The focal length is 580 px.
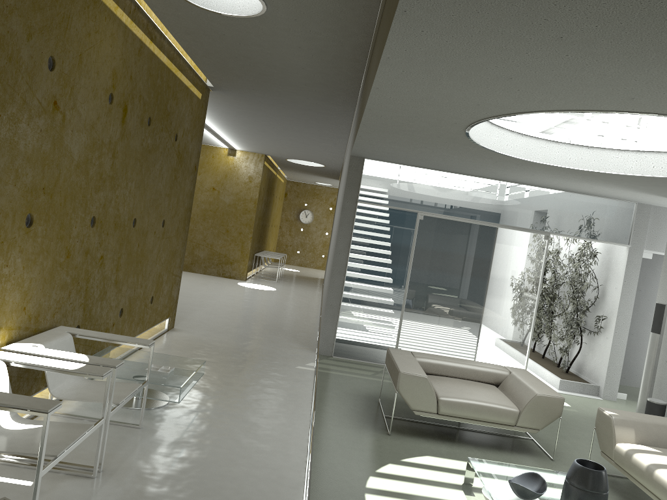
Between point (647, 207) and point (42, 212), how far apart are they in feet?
23.9

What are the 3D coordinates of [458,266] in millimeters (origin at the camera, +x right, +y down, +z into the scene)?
(1666, 222, 7714)

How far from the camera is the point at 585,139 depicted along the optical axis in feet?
18.8

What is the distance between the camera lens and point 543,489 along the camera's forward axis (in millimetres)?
3703

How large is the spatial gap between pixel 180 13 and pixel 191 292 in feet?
24.0

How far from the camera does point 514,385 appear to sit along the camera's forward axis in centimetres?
549

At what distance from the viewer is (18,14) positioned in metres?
3.20

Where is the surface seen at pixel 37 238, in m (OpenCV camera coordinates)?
(-1.95, -0.08, 3.81)

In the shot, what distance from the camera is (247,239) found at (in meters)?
14.8

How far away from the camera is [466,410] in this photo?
502cm

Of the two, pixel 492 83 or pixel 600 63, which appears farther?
pixel 492 83

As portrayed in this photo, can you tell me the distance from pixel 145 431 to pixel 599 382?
6.29 metres

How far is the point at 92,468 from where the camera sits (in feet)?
11.6

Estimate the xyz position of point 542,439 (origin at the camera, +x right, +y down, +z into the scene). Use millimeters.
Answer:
(2049, 1851, 5651)

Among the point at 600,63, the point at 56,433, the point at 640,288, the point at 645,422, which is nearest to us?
the point at 600,63

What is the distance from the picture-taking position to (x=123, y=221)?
536 centimetres

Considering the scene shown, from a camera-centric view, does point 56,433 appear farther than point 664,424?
No

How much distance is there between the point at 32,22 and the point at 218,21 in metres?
1.87

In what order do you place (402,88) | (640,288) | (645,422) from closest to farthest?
(402,88)
(645,422)
(640,288)

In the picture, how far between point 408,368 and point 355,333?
265 centimetres

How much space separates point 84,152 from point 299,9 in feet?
6.36

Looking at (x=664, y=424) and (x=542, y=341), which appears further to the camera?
(x=542, y=341)

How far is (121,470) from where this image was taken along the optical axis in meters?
3.62
